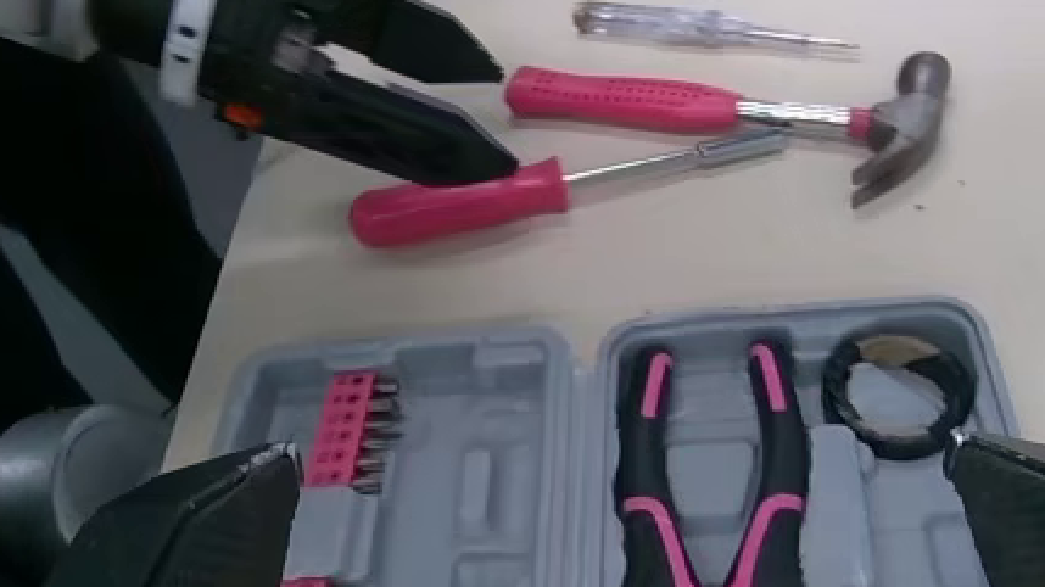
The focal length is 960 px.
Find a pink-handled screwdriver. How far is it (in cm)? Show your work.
Position in the image: (400, 215)
Endpoints: (352, 223), (777, 151)
Size in the image = √((777 − 352)² + (223 − 151)²) = 431 px
Physical size ≈ 17.9 cm
Distance from the camera = focal length × physical size / size in the image = 960 × 17.9 / 431 = 39.9 cm
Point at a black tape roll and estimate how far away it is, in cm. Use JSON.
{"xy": [900, 351], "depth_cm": 30.1}
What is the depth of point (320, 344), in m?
0.35
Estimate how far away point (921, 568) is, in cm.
27.0
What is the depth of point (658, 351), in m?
0.32
